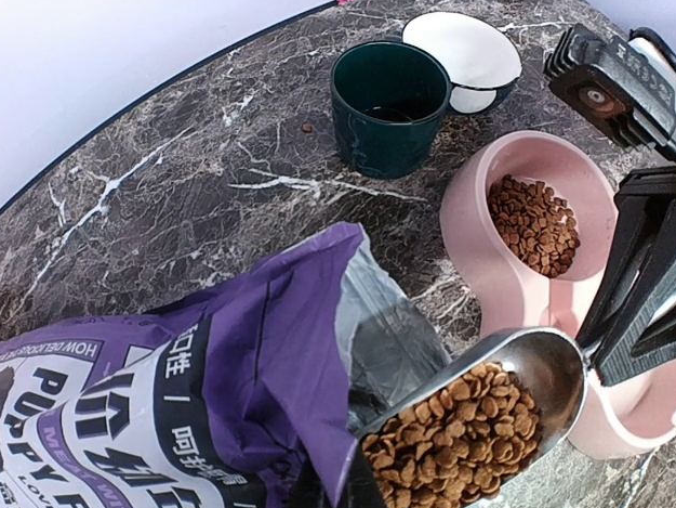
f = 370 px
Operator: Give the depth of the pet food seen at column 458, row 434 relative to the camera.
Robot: 0.119 meters from the camera.
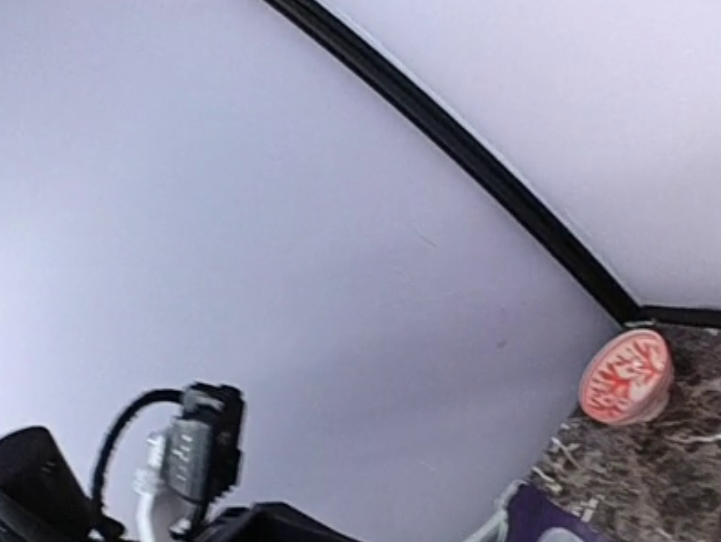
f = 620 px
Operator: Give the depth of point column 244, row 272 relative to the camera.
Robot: Approximately 0.683 meters.
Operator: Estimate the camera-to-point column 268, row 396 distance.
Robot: Looks like 0.686 meters.
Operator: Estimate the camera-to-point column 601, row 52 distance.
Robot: 0.475 meters or so.
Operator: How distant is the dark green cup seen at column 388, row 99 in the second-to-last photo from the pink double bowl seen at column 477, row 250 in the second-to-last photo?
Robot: It comes to 0.155 meters.
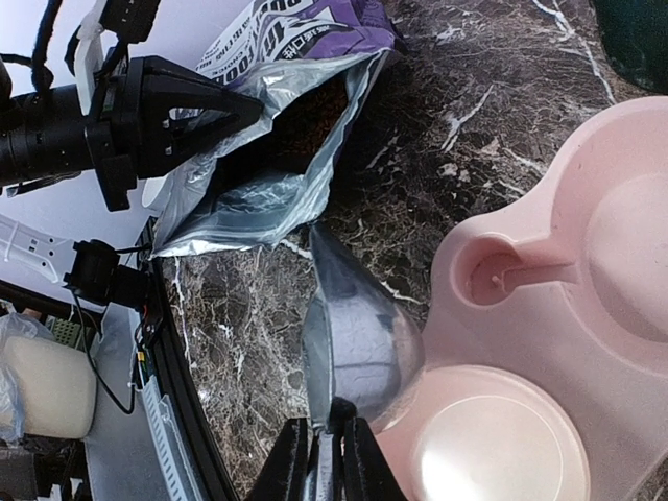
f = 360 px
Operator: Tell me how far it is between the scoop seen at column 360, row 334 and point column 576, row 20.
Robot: Estimated: 0.304 meters.
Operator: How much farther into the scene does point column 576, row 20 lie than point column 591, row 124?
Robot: Something like 0.063 meters.
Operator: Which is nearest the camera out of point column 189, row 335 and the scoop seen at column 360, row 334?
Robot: The scoop seen at column 360, row 334 is the nearer one.
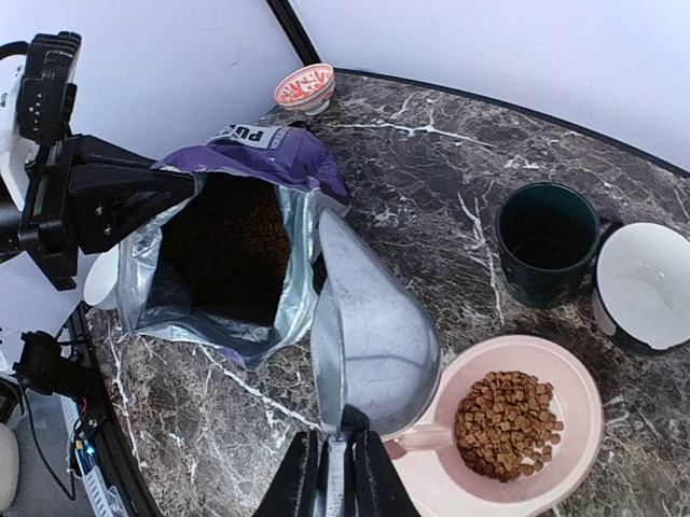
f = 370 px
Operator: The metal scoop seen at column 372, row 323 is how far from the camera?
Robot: That's 0.091 meters.
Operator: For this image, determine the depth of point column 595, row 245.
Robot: It's about 0.233 meters away.
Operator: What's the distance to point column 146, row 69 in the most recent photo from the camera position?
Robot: About 0.546 meters.
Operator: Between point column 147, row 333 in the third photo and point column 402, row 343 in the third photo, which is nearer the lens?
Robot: That would be point column 402, row 343 in the third photo.
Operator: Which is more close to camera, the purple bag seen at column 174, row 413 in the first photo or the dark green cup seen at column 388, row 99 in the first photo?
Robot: Closer: the purple bag
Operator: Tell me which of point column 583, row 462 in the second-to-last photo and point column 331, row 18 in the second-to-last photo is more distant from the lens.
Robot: Point column 331, row 18 in the second-to-last photo is the farther one.
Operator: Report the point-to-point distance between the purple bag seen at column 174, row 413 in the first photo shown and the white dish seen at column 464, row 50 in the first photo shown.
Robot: They're about 0.381 meters apart.
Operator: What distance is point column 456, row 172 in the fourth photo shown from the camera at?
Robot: 0.432 meters, roughly.
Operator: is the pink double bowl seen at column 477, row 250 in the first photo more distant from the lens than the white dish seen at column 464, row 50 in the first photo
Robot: no
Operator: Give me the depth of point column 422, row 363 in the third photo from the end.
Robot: It's 0.741 meters away.
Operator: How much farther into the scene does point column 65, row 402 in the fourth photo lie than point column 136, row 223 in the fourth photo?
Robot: 0.293 meters.
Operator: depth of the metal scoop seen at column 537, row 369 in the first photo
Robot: 0.130 meters, roughly.
